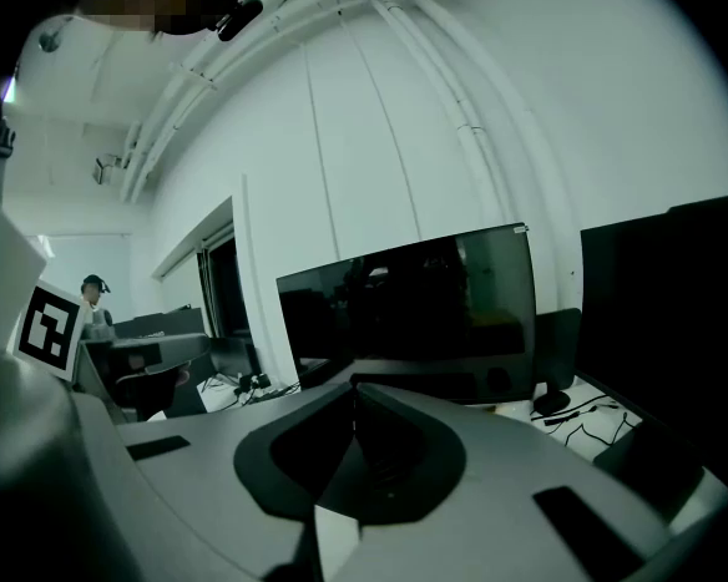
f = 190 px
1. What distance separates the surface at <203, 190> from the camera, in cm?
98.7 cm
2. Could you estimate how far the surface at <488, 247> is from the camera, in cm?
31.4 cm
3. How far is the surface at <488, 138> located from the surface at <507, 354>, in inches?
23.8 in
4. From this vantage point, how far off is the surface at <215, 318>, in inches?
53.6 in
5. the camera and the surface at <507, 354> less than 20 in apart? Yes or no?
yes
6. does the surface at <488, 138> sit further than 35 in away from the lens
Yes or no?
no
